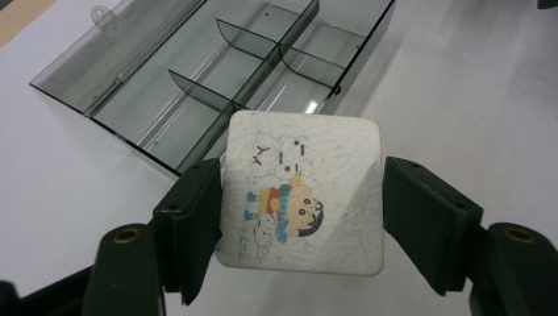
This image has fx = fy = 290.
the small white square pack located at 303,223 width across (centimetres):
5
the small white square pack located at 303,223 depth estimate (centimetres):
9
